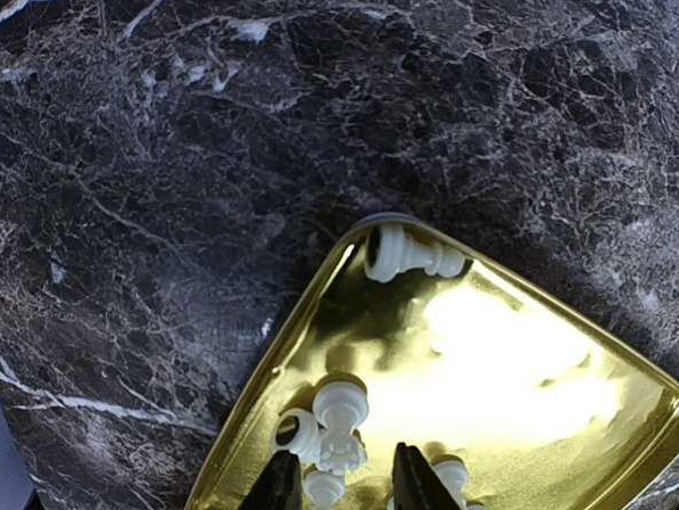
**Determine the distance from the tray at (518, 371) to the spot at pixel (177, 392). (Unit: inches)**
roughly 4.6 in

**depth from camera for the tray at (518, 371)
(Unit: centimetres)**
roughly 11.3 cm

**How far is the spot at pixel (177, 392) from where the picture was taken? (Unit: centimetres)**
roughly 12.6 cm

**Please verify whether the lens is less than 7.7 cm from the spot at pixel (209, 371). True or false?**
false

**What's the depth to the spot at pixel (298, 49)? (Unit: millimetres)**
roughly 91 mm

